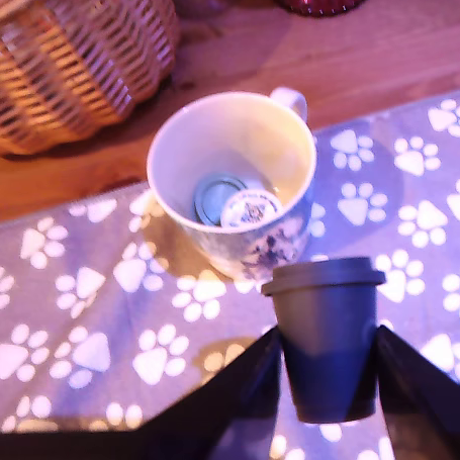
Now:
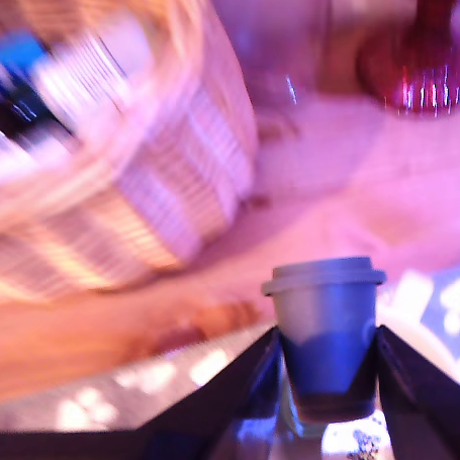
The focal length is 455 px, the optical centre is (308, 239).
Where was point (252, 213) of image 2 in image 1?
[179, 93]
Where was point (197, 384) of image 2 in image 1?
[133, 212]
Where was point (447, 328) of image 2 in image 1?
[336, 163]
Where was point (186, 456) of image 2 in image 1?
on the gripper
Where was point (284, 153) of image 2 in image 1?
[208, 50]
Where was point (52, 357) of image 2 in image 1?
[14, 203]
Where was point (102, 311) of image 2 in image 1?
[55, 169]
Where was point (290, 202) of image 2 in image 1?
[212, 85]
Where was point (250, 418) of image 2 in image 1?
on the gripper
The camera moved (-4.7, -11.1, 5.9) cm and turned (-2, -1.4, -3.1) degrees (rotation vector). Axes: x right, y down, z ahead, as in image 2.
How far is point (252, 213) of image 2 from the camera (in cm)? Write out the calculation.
In image 1: (179, 93)
Lens distortion: small
Corrected for the turn = (179, 93) rotated by (2, 1.4, 3.1) degrees = (198, 70)
Parallax in y = 70 − 213 = -143 px
Pixels from centre = 70 − 239 = -169 px
Depth = (focal length × move down − pixels from centre × move ahead) ÷ parallax = (455 × (-11.1) − (-169) × 5.9) ÷ (-143) = (-5050.5 − (-997.1)) ÷ (-143) = -4053.4 ÷ (-143) = 28.3 cm
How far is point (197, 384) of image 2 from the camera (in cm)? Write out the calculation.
In image 1: (133, 212)
Lens distortion: small
Corrected for the turn = (133, 212) rotated by (2, 1.4, 3.1) degrees = (147, 187)
Parallax in y = 187 − 384 = -197 px
Pixels from centre = 187 − 239 = -52 px
Depth = (focal length × move down − pixels from centre × move ahead) ÷ parallax = (455 × (-11.1) − (-52) × 5.9) ÷ (-197) = (-5050.5 − (-306.8)) ÷ (-197) = -4743.7 ÷ (-197) = 24.1 cm
